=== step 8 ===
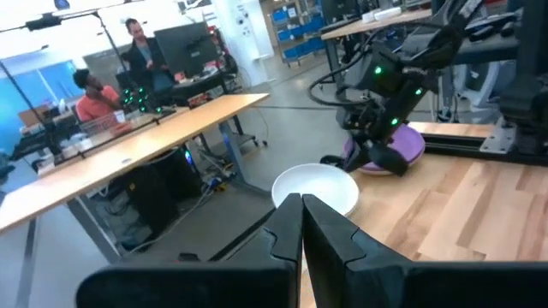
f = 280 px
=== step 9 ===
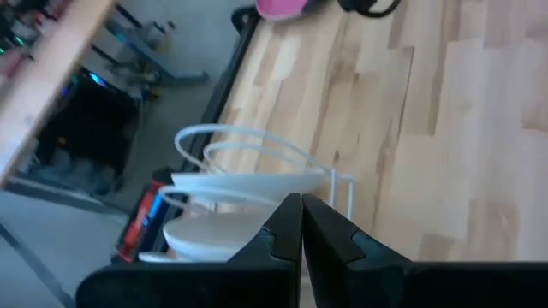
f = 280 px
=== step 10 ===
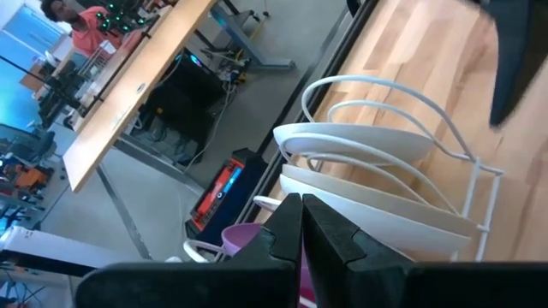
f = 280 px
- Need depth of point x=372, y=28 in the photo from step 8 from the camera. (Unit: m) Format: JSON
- {"result_m": 2.60}
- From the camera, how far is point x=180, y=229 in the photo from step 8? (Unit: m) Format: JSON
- {"result_m": 2.31}
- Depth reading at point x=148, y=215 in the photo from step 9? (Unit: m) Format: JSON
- {"result_m": 1.26}
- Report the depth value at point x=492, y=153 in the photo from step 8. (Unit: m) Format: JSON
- {"result_m": 0.61}
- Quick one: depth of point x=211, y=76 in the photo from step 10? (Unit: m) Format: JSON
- {"result_m": 2.55}
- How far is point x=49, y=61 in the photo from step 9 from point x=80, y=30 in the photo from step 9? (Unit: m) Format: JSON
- {"result_m": 0.28}
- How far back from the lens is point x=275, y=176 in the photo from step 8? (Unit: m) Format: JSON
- {"result_m": 2.64}
